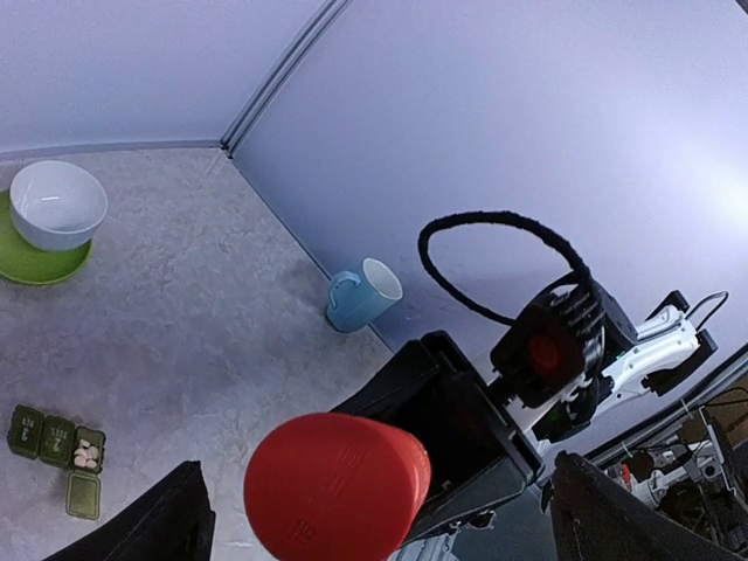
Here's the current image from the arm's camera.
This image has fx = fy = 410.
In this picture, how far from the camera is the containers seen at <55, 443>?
25.1 centimeters.

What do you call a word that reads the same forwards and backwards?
A palindrome

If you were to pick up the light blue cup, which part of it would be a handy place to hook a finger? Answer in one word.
Handle

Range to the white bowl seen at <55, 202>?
37.5 centimeters.

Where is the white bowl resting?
The white bowl is on the green plate.

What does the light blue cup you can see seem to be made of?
Ceramic or plastic

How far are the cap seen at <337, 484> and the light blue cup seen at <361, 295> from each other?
50.8 centimeters.

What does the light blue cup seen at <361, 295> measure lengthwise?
13.0 centimeters.

